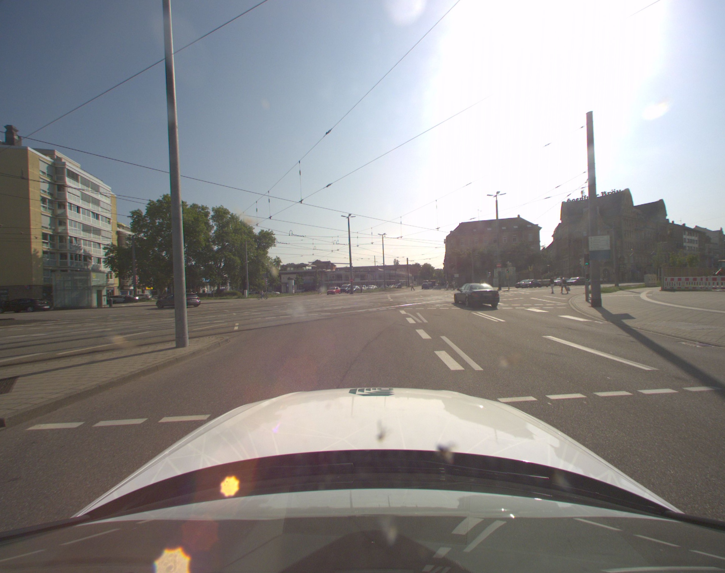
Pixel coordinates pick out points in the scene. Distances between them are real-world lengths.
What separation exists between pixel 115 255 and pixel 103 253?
9.74m

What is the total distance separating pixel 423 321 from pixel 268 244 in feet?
216

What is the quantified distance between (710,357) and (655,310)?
8.55 metres

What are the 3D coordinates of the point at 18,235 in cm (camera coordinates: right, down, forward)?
(-4953, -694, 3850)

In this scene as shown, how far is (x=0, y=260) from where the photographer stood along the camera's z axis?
37.9m

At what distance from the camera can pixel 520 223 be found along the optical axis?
258ft

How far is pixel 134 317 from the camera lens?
58.1 feet

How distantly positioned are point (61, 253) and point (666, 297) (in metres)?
72.5

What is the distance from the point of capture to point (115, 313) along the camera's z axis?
2271cm

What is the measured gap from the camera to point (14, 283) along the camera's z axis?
38264mm

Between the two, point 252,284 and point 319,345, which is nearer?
point 319,345

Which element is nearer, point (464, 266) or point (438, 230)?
point (438, 230)

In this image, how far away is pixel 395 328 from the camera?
9600mm

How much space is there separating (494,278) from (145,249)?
82146 mm

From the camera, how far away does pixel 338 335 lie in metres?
8.44

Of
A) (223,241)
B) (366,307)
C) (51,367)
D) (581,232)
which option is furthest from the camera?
(581,232)

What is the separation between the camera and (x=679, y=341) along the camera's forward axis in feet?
22.5

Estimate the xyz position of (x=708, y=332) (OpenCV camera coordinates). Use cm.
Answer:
(947, 130, 754)

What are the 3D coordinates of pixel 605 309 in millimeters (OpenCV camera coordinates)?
(11452, 1186, 13073)

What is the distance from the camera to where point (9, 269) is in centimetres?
3817

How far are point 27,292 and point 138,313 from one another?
34508 millimetres

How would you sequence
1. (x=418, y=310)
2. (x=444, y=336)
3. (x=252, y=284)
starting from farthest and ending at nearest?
(x=252, y=284), (x=418, y=310), (x=444, y=336)

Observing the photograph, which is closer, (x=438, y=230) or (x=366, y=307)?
(x=366, y=307)
